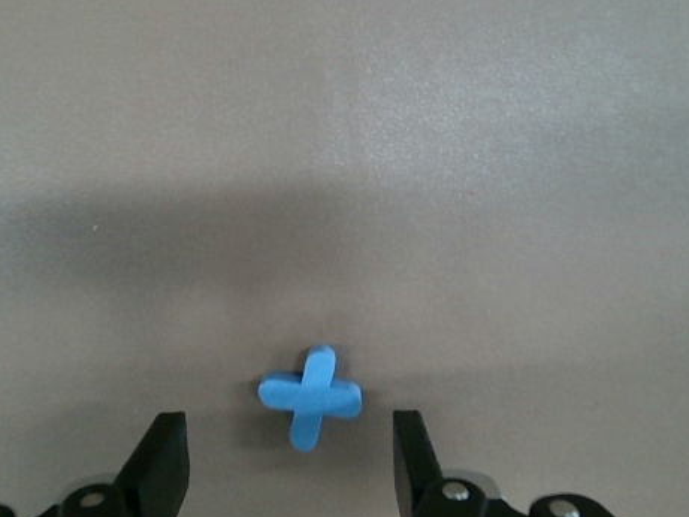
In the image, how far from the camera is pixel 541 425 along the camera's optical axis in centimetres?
18.1

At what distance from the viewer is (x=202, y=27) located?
162mm

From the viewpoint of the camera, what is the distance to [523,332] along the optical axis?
0.579 feet

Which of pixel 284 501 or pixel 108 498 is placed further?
pixel 284 501

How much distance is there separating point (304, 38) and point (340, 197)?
0.047 meters

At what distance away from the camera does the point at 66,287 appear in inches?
6.74

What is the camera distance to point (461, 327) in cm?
17.6

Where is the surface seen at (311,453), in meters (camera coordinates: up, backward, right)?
(-0.060, -0.180, -0.010)

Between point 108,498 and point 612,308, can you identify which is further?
point 612,308

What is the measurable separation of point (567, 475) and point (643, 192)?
0.090 m

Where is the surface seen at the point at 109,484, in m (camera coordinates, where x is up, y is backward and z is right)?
(-0.046, -0.119, -0.048)

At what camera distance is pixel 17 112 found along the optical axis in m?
0.164

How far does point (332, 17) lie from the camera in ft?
0.534

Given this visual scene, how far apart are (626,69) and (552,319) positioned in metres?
0.076

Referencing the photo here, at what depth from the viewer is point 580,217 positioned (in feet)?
0.565

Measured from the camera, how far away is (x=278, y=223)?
0.170 metres

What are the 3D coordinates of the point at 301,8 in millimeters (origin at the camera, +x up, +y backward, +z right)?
(72, -162, -12)

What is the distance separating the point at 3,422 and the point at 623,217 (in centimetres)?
19.8

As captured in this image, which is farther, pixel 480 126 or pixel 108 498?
pixel 480 126

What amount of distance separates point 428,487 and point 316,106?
0.105 m

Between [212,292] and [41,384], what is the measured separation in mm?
61
